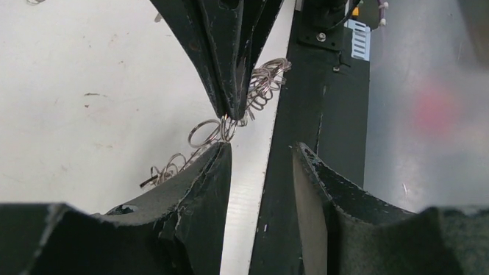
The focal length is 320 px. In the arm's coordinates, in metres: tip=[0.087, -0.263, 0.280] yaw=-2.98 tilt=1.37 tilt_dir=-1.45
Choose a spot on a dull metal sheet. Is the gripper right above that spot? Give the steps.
Dull metal sheet: pixel (448, 115)
Spot straight below the gripper: (221, 226)
Error right in the picture ≈ 0.331 m
Error up in the picture ≈ 0.166 m
Picture right, in the arm's axes = (cos(yaw), sin(yaw)) = (cos(-2.98), sin(-2.98)) = (-0.987, -0.161)
Picture up, in the arm's axes = (-sin(yaw), cos(yaw)) = (0.161, -0.987)
Move = error right * picture right + error up * picture up = 0.331 * (-0.987, -0.161) + 0.166 * (0.161, -0.987) = (-0.300, -0.217) m
Target = tip + move = (0.087, -0.263) + (-0.300, -0.217) = (-0.213, -0.480) m
Distance to move = sqrt((-0.300)^2 + (-0.217)^2) = 0.370 m
Lined up (within 0.02 m)? 0.370 >= 0.02, so no
